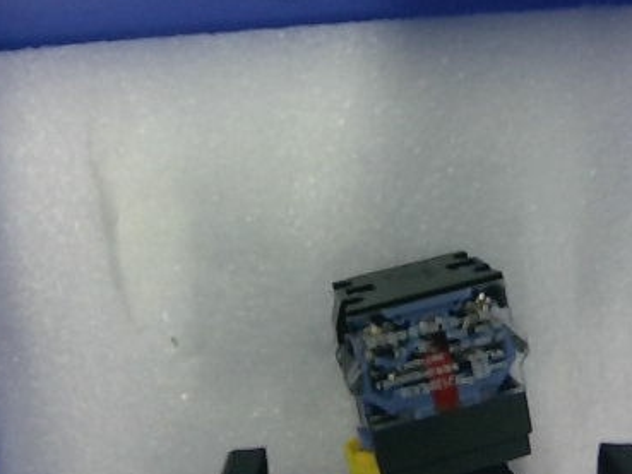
Given the spot at x=71, y=252 and the yellow button near x=435, y=423, the farther one from the lens is the spot at x=71, y=252.
Given the spot at x=453, y=404 and the spot at x=117, y=445, the farther one from the lens is the spot at x=117, y=445.
The camera is separated from the spot at x=403, y=12 by 188 millimeters.
The spot at x=235, y=367 is at a depth of 197 millimeters.
The estimated depth of the spot at x=177, y=329 from the camera is 197 millimeters.
The spot at x=322, y=259 appears at a camera distance of 193 millimeters.
